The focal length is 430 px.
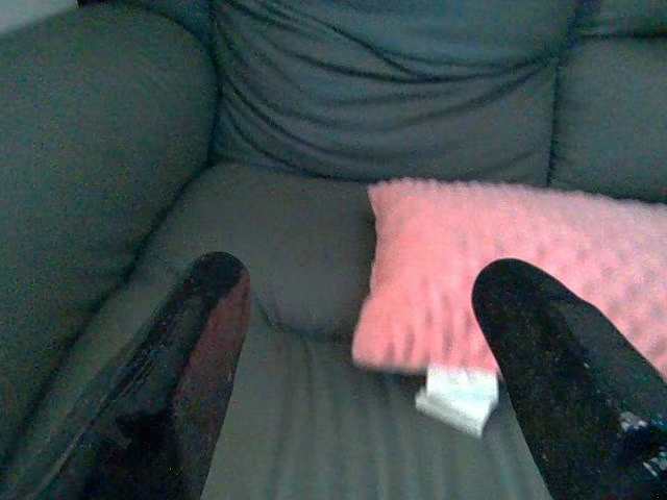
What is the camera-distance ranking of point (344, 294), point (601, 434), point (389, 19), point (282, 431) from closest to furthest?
point (601, 434) → point (282, 431) → point (344, 294) → point (389, 19)

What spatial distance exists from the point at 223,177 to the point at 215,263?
18.26 inches

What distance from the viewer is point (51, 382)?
0.27 metres

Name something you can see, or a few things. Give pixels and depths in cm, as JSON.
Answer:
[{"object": "white tag", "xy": [455, 396], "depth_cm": 28.9}]

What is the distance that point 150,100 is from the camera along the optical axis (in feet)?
1.40

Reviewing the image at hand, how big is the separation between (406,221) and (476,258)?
0.08 meters

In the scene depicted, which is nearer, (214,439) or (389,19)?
(214,439)

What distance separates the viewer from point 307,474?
260mm

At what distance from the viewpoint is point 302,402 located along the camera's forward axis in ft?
0.97

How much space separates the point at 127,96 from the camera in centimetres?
40.0

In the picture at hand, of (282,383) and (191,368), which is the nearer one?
(191,368)

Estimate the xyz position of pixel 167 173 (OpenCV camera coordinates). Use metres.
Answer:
(-0.186, -0.083, 0.441)

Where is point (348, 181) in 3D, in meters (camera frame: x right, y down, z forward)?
(0.007, -0.096, 0.574)

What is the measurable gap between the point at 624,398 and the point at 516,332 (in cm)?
2.6

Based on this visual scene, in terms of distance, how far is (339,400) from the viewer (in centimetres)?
30.1

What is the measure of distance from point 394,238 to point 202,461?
30.0 centimetres

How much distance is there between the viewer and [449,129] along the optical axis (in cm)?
57.0

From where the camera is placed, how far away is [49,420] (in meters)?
0.25
